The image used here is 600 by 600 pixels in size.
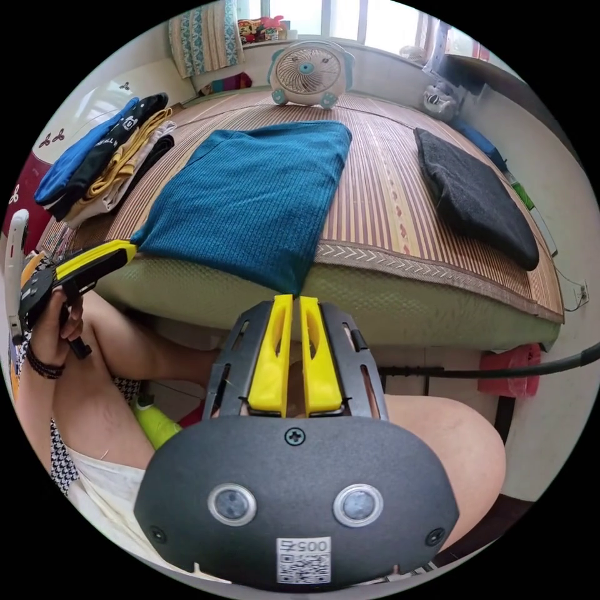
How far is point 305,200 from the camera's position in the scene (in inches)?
8.03

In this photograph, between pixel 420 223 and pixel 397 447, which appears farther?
pixel 420 223

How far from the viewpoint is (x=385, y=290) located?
198 millimetres

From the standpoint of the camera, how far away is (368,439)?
43 millimetres

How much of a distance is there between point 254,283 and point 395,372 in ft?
2.261

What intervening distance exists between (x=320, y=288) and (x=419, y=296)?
0.128 metres

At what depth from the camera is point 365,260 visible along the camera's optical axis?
0.635ft

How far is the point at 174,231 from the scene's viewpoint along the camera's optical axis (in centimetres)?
19.0

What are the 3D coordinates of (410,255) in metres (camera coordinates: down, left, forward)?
(-0.061, -0.140, 0.197)

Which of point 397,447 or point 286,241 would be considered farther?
point 286,241

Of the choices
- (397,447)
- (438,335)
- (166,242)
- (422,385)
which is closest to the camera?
(397,447)

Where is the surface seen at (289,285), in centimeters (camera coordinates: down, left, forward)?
(-1.9, 1.5, 19.4)

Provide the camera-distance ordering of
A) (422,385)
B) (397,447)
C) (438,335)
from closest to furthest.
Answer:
(397,447) < (438,335) < (422,385)

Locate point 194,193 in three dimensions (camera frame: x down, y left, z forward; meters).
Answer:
(-0.159, 0.158, 0.196)

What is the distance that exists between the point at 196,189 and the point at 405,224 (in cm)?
31.0

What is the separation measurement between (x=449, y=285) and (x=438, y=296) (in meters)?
0.021

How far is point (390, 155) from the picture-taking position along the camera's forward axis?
0.271m

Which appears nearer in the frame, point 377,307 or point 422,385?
point 377,307

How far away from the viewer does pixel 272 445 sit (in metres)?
0.042

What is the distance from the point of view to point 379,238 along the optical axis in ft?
0.670

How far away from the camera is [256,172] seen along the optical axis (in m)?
0.209

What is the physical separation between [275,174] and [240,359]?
25.0 cm

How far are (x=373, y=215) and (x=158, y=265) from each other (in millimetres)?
317
